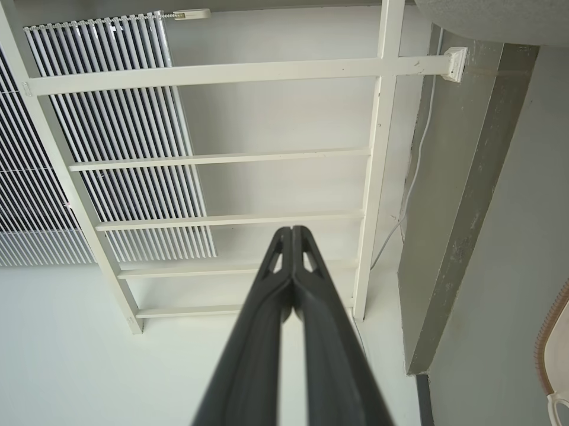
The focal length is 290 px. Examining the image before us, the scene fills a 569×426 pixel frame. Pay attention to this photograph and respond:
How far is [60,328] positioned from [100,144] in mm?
816

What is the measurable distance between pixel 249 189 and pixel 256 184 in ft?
0.107

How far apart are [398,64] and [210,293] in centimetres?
94.5

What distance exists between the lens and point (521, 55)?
20.08 inches

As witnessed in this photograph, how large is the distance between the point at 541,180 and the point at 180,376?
3.921 ft

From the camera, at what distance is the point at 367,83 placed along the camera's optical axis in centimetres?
88.2

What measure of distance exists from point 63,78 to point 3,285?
3.475 ft

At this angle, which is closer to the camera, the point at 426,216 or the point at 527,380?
the point at 527,380

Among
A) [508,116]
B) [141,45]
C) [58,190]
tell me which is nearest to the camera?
[508,116]

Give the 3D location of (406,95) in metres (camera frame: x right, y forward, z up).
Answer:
(0.373, 0.883, 0.360)

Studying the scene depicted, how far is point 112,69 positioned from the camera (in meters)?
0.708

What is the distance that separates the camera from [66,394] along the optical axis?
40.46 inches

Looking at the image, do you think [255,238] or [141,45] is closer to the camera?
[141,45]

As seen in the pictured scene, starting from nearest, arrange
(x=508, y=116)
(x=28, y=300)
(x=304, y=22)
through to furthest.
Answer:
(x=508, y=116)
(x=304, y=22)
(x=28, y=300)

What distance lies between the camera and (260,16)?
2.649ft

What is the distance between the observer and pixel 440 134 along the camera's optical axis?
0.746 metres

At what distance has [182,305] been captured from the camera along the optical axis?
108.0cm

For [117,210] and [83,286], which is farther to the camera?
[83,286]

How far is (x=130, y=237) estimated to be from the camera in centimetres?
95.3

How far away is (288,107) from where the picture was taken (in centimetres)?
93.2

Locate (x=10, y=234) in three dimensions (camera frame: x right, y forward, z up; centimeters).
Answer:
(-106.3, 108.2, -8.2)

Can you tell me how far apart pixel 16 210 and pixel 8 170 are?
17.4cm

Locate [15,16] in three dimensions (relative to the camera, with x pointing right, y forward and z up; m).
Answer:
(-0.576, 0.579, 0.423)
